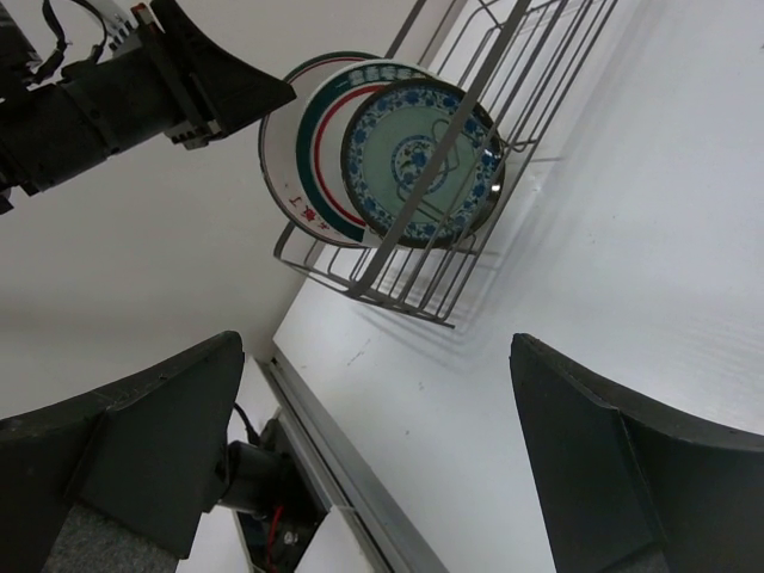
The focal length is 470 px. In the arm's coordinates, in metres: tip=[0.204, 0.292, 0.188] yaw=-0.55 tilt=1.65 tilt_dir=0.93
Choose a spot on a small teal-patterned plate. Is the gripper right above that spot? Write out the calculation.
Small teal-patterned plate: at (394, 134)
Where the gripper would land: (655, 494)
Error right in the image ≈ -0.052 m
Error up in the image ≈ 0.303 m
Image right, in the arm's axes = (cos(yaw), sin(yaw)) = (cos(-0.55), sin(-0.55)) = (0.853, -0.523)
Image up, in the arm's axes = (-sin(yaw), cos(yaw)) = (0.523, 0.853)
Move = error right × image right + error up × image up = -0.052 × (0.853, -0.523) + 0.303 × (0.523, 0.853) = (0.114, 0.286) m
Target = tip + move = (0.204, 0.292) + (0.114, 0.286) = (0.318, 0.578) m
Length of the move = √(0.114² + 0.286²) = 0.308 m
Lined up (within 0.02 m)? 0.308 ≥ 0.02, so no
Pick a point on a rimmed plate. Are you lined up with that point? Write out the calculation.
Rimmed plate: at (277, 137)
Where the gripper would land: (655, 494)
Error right in the image ≈ -0.144 m
Error up in the image ≈ 0.340 m
Image right, in the arm's axes = (cos(yaw), sin(yaw)) = (cos(-0.55), sin(-0.55)) = (0.853, -0.523)
Image up, in the arm's axes = (-sin(yaw), cos(yaw)) = (0.523, 0.853)
Move = error right × image right + error up × image up = -0.144 × (0.853, -0.523) + 0.340 × (0.523, 0.853) = (0.055, 0.365) m
Target = tip + move = (0.204, 0.292) + (0.055, 0.365) = (0.259, 0.657) m
Length of the move = √(0.055² + 0.365²) = 0.369 m
Lined up (within 0.02 m)? 0.369 ≥ 0.02, so no
